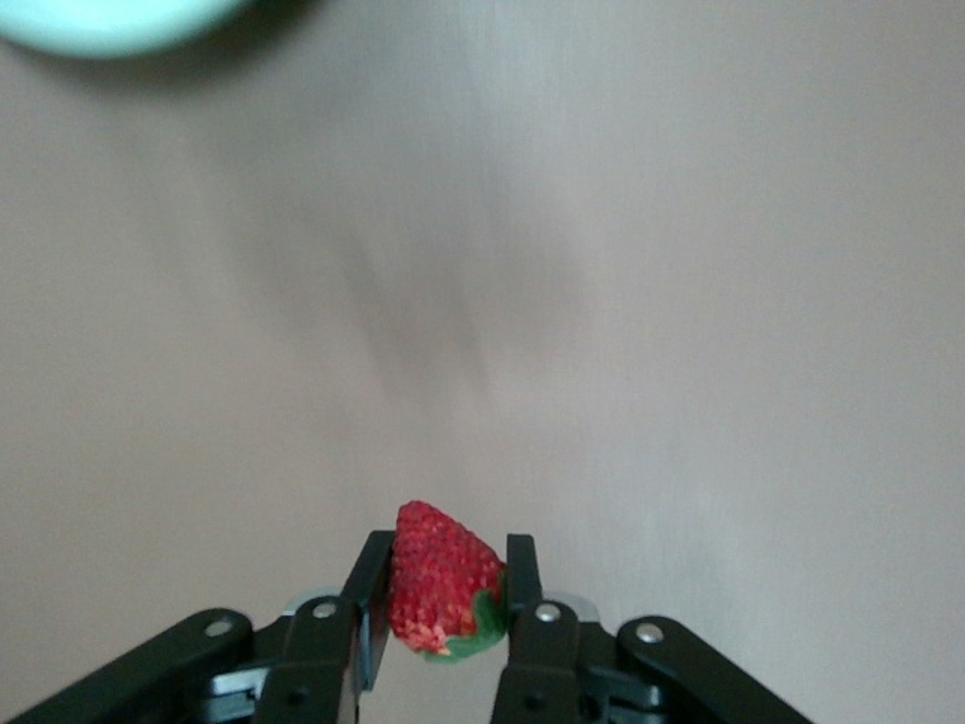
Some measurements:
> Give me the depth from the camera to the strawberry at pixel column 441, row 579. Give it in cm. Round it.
13
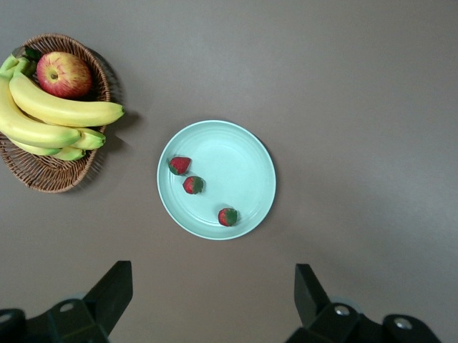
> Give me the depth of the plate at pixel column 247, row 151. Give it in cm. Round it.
46
